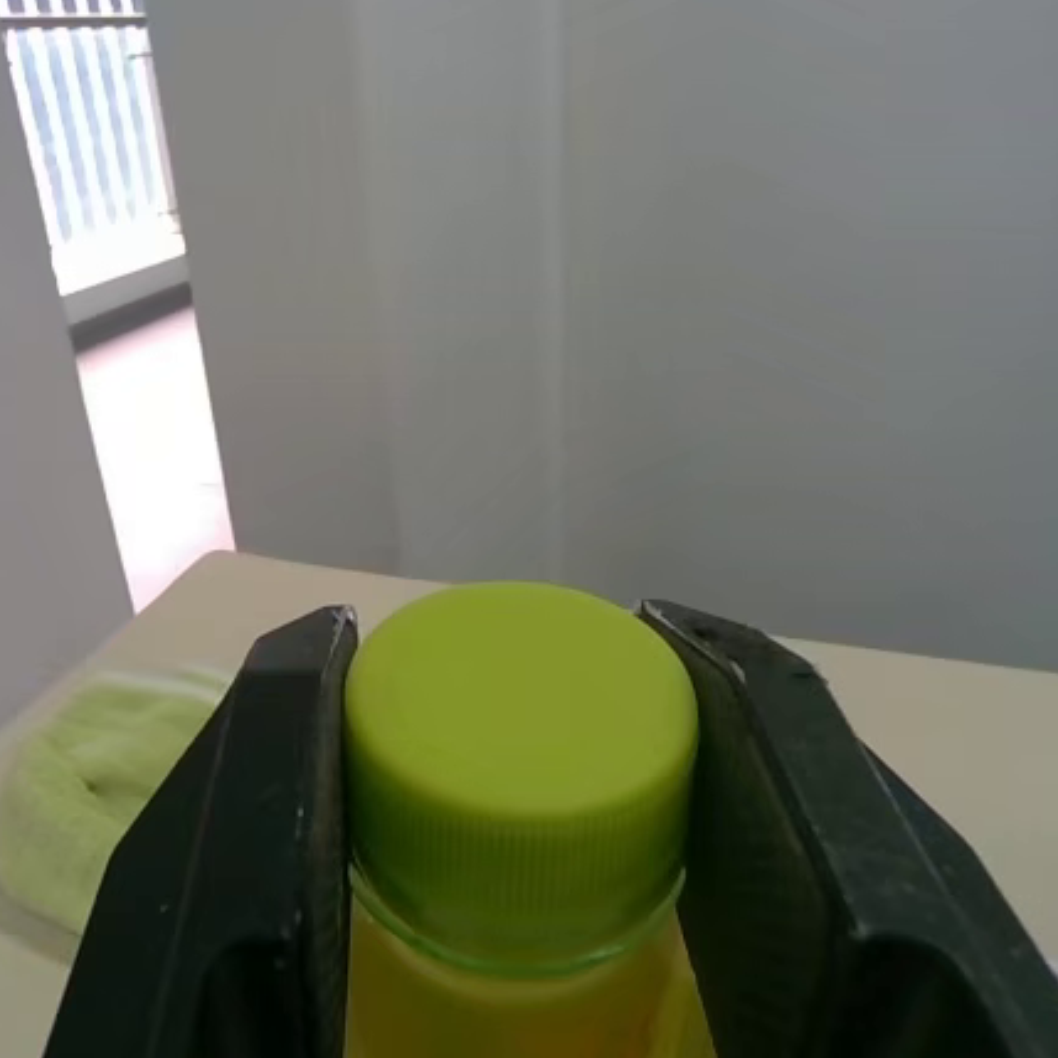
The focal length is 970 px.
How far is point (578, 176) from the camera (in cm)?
93.5
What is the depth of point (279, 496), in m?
0.94
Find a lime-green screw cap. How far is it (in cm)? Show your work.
Pixel: (519, 713)
Edges: (521, 583), (521, 960)
Span in pixels = 960 − 583 = 377 px
Actual span ≈ 3.3 cm
Depth = focal length × actual span ÷ span in pixels = 970 × 3.3 ÷ 377 = 8.5 cm
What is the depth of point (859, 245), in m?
0.84
